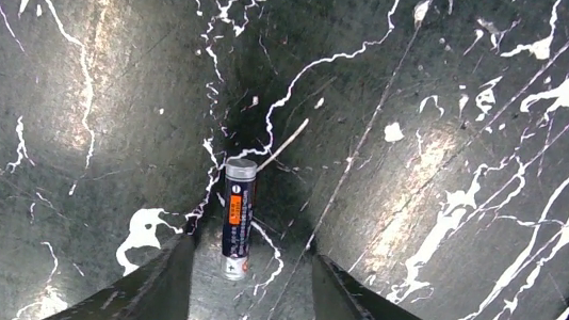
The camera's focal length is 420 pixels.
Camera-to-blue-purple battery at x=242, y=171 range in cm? Close to 13.2 cm.
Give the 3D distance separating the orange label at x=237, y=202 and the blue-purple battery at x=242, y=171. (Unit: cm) 1.0 cm or so.
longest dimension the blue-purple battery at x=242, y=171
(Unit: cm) About 4.3 cm.
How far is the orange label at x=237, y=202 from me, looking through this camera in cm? Somewhere near 13.6 cm.
